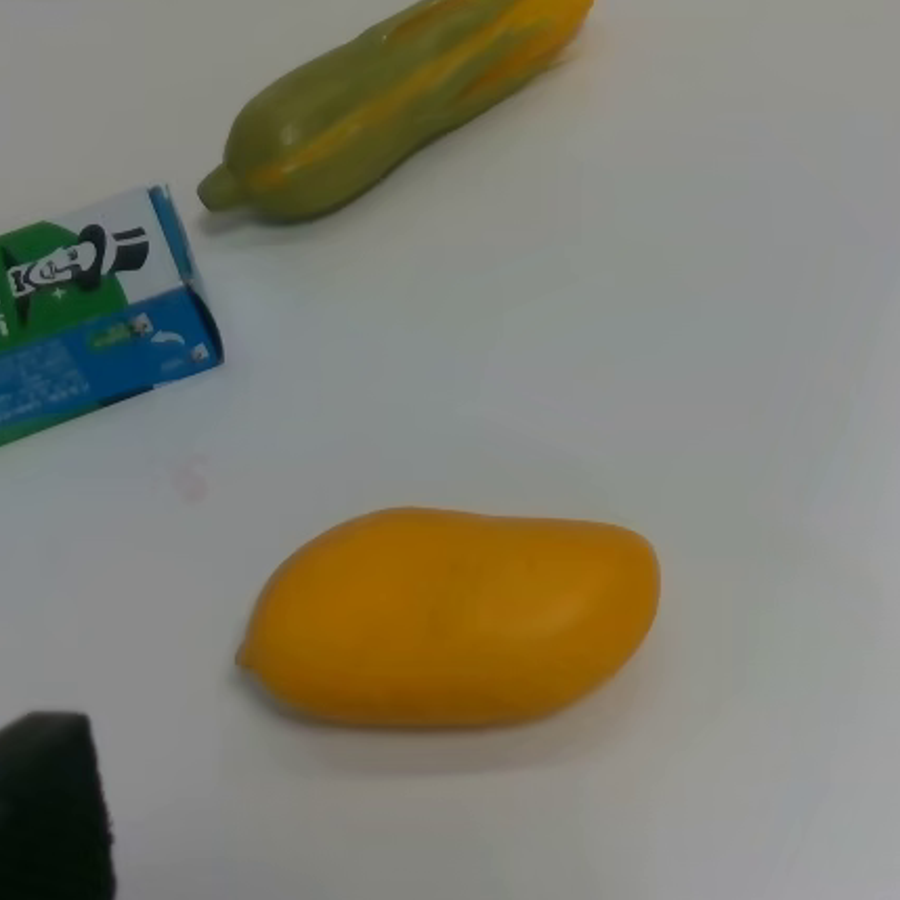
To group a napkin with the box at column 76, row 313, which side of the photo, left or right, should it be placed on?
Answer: left
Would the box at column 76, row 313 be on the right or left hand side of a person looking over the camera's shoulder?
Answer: left
